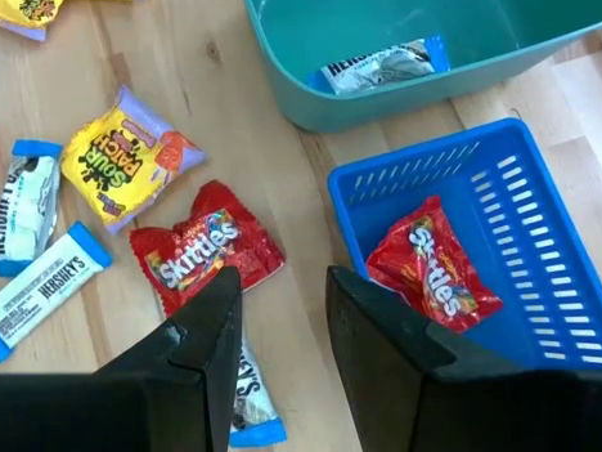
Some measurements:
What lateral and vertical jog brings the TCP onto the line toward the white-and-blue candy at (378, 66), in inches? right: 2.7 in / up: 2.1 in
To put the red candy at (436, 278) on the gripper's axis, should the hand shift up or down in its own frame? down
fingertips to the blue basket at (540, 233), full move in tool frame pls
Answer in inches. right: 5.7 in / down: 1.2 in / forward: 4.5 in
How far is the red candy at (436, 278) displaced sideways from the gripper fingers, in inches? right: 3.8 in
